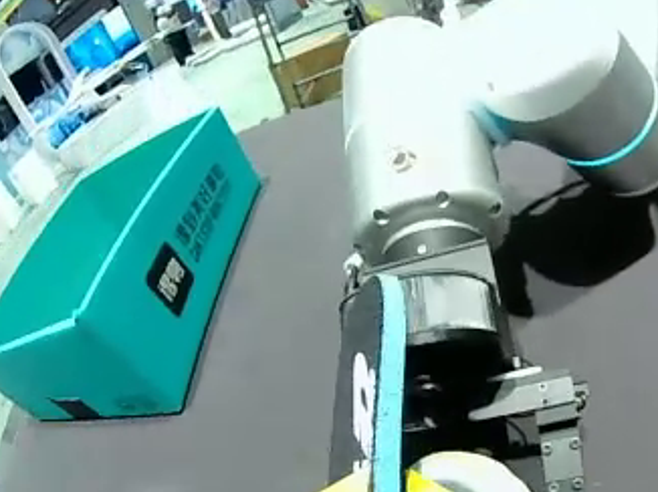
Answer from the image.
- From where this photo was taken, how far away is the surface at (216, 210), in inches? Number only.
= 19.8
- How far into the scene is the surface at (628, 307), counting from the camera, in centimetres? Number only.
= 26.6
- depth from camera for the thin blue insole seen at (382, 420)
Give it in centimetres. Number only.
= 11.0
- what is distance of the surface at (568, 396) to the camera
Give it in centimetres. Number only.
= 16.5
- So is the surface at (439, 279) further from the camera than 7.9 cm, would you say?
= Yes.
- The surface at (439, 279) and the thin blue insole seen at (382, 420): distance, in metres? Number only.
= 0.065
